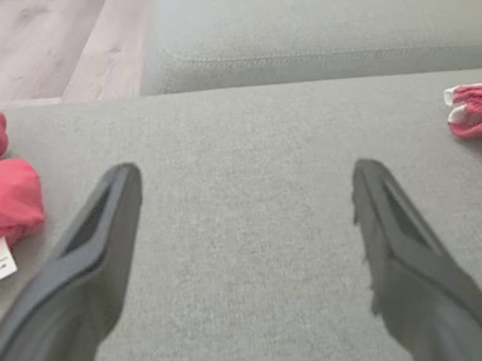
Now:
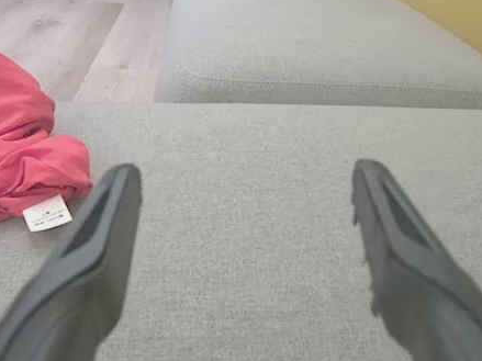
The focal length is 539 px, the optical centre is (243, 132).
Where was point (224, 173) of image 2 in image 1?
[205, 184]
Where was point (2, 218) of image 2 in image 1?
out of view
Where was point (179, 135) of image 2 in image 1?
[154, 138]
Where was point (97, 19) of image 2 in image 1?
[85, 2]
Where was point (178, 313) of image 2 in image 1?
out of view
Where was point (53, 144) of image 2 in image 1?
out of view
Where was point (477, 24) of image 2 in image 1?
out of view
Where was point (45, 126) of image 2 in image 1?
out of view
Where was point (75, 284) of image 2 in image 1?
on the gripper
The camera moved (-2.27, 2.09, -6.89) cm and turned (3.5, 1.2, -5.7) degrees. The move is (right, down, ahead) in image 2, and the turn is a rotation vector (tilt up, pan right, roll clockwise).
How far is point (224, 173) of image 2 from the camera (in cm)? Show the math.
Same point in image 1: (205, 184)
Lens distortion: small
Without the rotation = (205, 184) rotated by (-3.5, -1.2, 5.7) degrees = (187, 213)
Parallax in y = 213 - 173 = 40 px
Pixels from centre = 213 - 132 = 81 px
Depth = (focal length * move down - pixels from centre * move ahead) / parallax = (539 * 2.09 - 81 * (-6.89)) / 40 = (1126.51 - (-558.09)) / 40 = 1684.6 / 40 = 42.1 cm
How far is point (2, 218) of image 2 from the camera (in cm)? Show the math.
Same point in image 1: out of view, so can't triangulate
Depth by eye ≈ 35.7 cm
